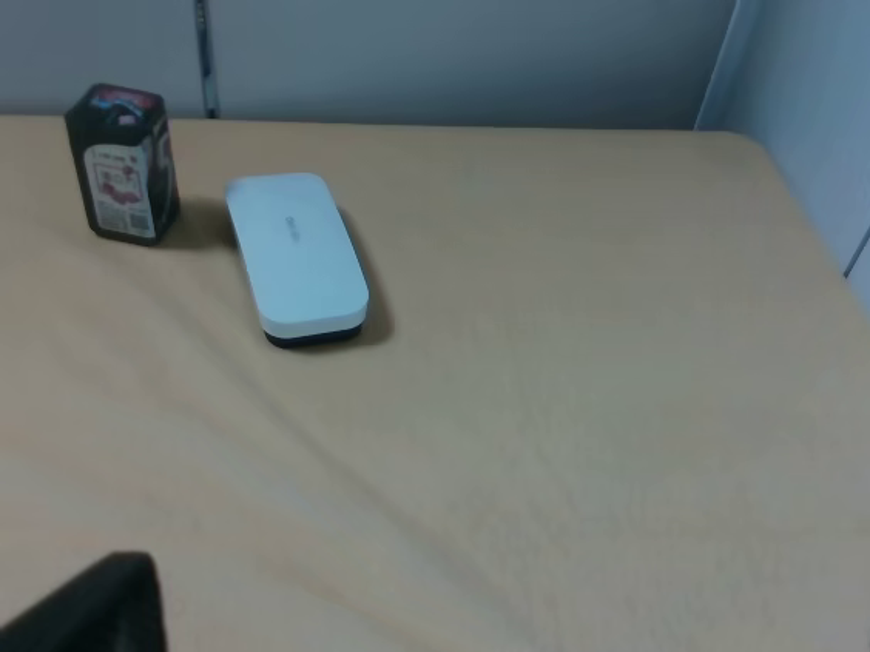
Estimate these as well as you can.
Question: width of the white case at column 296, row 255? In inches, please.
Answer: 2.5 in.

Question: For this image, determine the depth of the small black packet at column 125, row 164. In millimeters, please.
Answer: 519 mm.

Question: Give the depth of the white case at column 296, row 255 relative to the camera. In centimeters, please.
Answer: 52.9 cm.

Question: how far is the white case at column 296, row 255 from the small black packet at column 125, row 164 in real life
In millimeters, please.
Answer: 103 mm.

